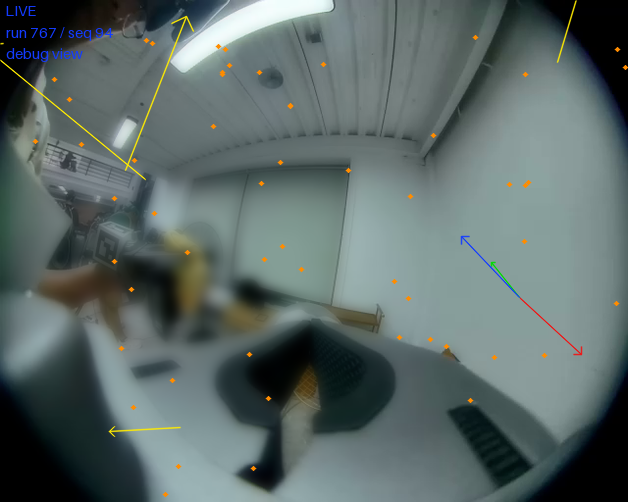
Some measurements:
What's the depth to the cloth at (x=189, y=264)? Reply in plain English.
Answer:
From where the picture was taken, the cloth at (x=189, y=264) is about 0.25m away.
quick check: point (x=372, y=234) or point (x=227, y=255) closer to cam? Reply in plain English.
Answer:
Of point (x=372, y=234) and point (x=227, y=255), the shallower in depth is point (x=372, y=234).
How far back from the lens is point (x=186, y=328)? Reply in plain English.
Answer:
The scene depth at point (x=186, y=328) is 1.61m.
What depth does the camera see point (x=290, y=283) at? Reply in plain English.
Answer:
In camera coordinates, point (x=290, y=283) has a depth of 2.13m.
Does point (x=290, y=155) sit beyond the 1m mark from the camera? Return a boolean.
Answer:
true
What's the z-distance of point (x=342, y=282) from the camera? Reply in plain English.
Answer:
In this image, the depth of point (x=342, y=282) is roughly 1.77m.
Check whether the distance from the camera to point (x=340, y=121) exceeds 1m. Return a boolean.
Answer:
true
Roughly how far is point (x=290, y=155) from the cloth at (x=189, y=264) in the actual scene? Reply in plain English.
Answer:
Going straight from point (x=290, y=155) to the cloth at (x=189, y=264) covers 2.28m.
